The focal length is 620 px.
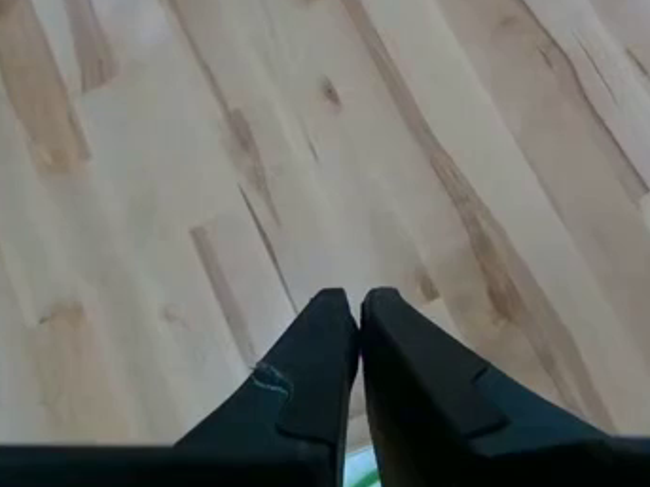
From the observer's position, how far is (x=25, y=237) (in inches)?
16.90

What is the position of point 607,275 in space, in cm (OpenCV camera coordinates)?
(17.2, 1.9, 38.2)

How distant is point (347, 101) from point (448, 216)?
0.340 feet

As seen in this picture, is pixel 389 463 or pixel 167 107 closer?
pixel 389 463

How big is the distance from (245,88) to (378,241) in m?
0.14

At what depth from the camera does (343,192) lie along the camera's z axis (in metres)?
0.41

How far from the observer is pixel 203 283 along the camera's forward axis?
1.345 ft

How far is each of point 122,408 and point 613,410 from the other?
1.001ft

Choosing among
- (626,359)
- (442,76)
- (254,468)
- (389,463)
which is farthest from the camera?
(442,76)

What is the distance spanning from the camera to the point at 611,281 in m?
0.38

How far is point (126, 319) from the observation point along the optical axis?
1.354ft

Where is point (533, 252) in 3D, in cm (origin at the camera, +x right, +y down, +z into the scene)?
(13.0, 0.6, 38.9)

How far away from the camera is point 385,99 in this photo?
41.4 centimetres

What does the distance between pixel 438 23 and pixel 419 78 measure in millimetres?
42

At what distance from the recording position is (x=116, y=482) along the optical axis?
0.112 feet

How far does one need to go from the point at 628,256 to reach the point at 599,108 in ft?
0.32

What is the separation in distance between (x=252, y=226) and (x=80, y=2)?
0.22 meters

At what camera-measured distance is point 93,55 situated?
0.44 m

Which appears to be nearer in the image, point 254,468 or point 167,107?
point 254,468

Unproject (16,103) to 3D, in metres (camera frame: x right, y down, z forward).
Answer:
(-0.230, -0.104, 0.446)

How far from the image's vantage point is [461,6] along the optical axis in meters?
0.42

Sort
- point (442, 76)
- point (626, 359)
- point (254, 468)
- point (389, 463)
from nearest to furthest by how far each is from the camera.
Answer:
1. point (254, 468)
2. point (389, 463)
3. point (626, 359)
4. point (442, 76)

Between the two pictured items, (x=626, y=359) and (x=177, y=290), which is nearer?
(x=626, y=359)
